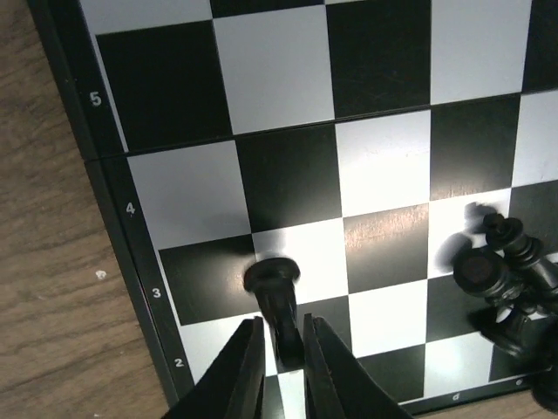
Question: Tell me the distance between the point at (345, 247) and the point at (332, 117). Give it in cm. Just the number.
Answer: 4.5

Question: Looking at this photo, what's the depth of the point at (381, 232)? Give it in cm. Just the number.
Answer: 12.2

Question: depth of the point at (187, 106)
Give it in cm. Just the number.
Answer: 10.0

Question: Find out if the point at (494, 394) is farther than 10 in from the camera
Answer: No.

